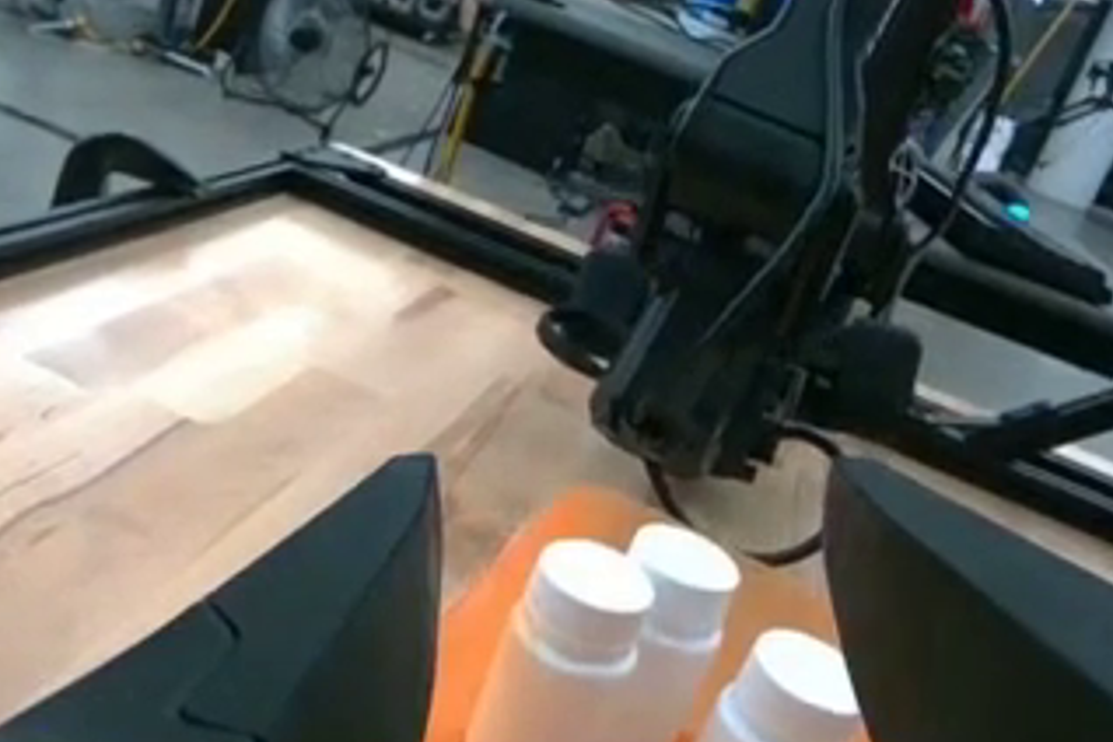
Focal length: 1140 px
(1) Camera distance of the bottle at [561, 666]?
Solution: around 32.2cm
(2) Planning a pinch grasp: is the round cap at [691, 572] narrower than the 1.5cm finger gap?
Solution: no
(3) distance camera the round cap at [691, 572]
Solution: around 35.3cm
